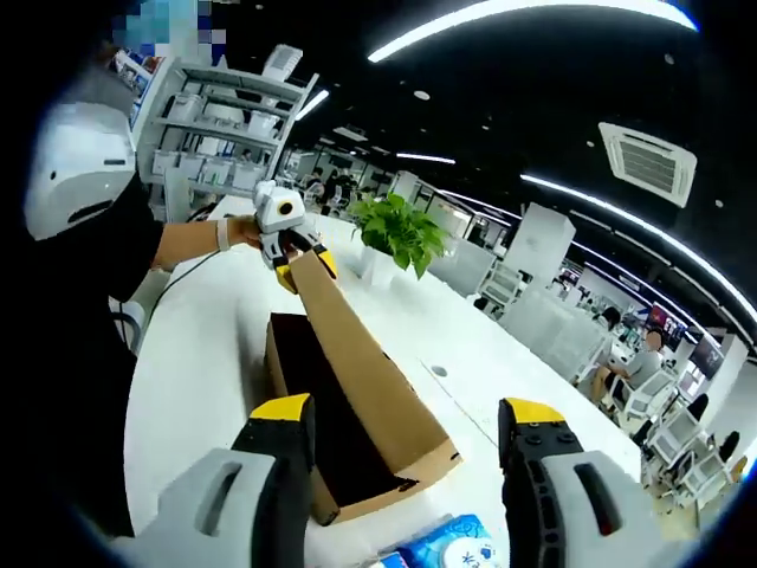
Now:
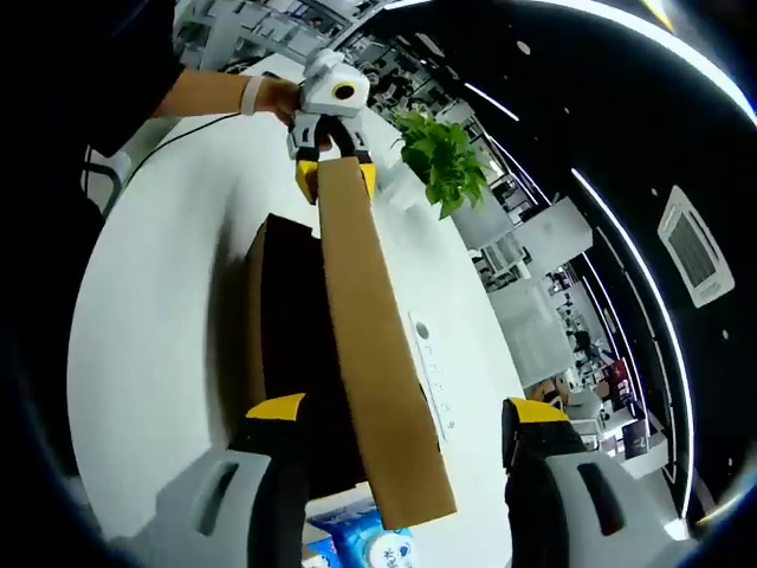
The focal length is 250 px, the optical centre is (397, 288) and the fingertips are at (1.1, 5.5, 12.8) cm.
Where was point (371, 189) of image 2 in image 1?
[338, 271]
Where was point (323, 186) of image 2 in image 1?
[297, 278]
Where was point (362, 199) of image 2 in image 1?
[326, 277]
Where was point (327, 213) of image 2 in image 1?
[306, 296]
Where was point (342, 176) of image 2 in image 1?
[307, 267]
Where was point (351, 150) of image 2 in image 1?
[310, 247]
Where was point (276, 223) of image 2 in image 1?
[278, 318]
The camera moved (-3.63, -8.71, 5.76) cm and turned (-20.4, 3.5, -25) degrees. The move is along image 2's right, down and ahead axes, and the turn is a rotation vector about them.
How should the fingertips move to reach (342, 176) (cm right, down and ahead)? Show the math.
In image 1: (307, 267)
Lens distortion: too large to triangulate
Estimated depth ≈ 21.2 cm
Right of the camera ≈ -5.1 cm
Down from the camera ≈ -10.5 cm
Offset = (right, down, depth) - fingertips = (-5.1, -10.5, 21.2) - (1.1, 5.5, 12.8) = (-6.2, -16.0, 8.4) cm
Between the fingers? no
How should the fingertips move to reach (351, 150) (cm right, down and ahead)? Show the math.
In image 1: (310, 247)
Lens distortion: too large to triangulate
Estimated depth ≈ 26.4 cm
Right of the camera ≈ -5.5 cm
Down from the camera ≈ -16.6 cm
Offset = (right, down, depth) - fingertips = (-5.5, -16.6, 26.4) - (1.1, 5.5, 12.8) = (-6.6, -22.1, 13.6) cm
Between the fingers? no
